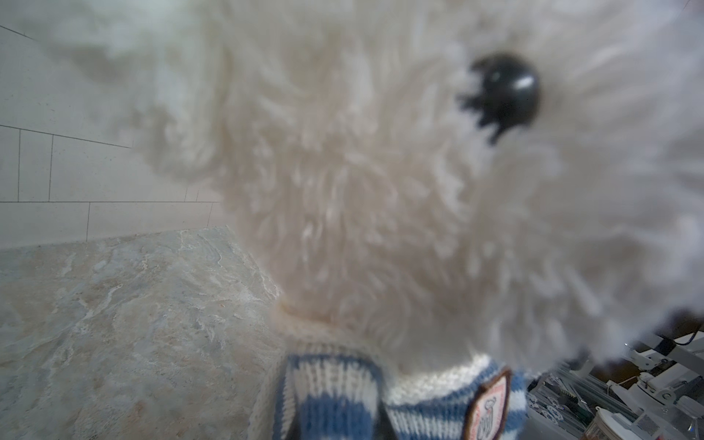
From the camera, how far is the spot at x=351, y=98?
5.6 cm.

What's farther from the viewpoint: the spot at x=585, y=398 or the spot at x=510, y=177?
The spot at x=585, y=398.

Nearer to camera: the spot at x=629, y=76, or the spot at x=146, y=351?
The spot at x=629, y=76.

